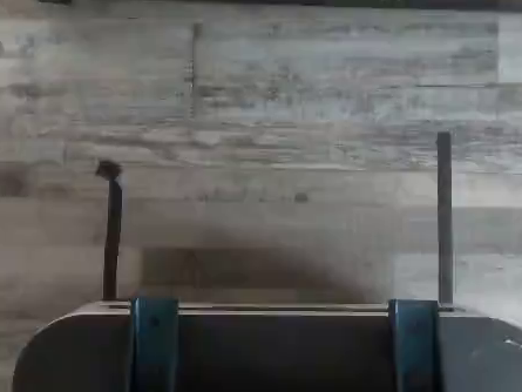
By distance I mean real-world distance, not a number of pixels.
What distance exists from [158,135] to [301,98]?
0.205 meters

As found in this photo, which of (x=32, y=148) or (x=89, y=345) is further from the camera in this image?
(x=32, y=148)

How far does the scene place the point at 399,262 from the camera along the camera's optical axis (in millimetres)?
986

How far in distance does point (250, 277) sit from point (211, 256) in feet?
0.202

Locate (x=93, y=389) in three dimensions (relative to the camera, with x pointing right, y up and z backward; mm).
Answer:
(-158, -182, -659)

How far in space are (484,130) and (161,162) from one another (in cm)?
44.8

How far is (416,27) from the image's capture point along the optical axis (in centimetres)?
99.9

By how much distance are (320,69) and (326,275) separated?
0.286 metres

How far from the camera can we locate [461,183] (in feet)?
3.248

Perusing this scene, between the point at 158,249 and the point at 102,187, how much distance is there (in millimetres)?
117

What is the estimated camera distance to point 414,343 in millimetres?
621

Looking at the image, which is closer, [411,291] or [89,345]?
[89,345]

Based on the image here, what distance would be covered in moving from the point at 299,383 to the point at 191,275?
0.356 metres

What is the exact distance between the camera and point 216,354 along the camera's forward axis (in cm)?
65.9

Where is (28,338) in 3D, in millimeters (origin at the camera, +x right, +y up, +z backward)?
(-325, -200, -979)

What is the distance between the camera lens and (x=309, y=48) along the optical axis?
0.994m

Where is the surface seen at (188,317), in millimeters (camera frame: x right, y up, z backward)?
(-68, -114, -659)

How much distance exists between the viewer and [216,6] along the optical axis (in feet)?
3.265

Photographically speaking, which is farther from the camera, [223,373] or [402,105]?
[402,105]

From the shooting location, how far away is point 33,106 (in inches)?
38.87

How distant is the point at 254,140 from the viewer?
98.8 cm
